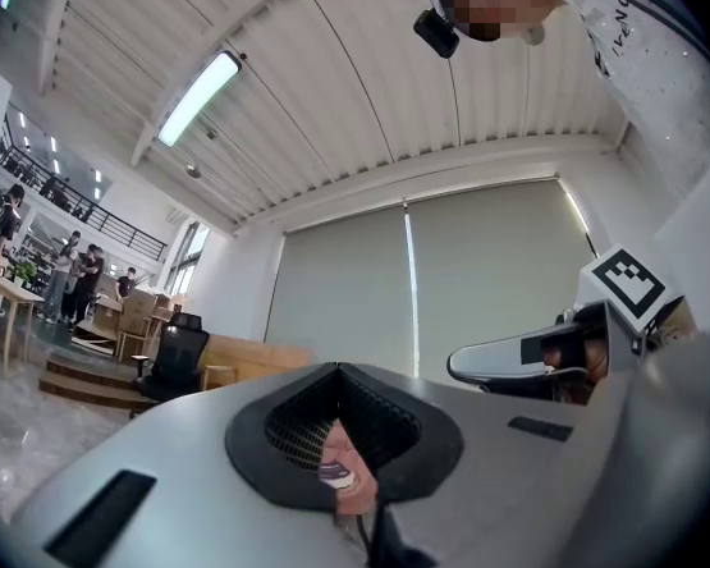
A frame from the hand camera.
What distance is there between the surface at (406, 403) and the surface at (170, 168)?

325.3 cm

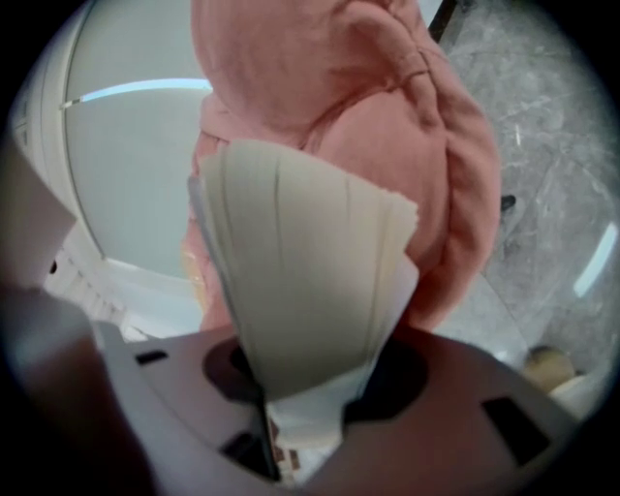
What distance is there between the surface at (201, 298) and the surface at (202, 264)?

95.4 cm

